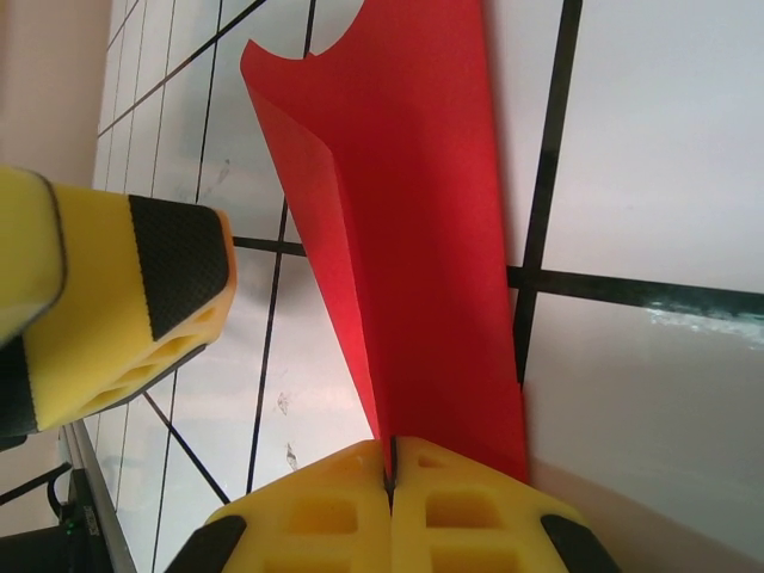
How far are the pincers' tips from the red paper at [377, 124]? about 8.0cm
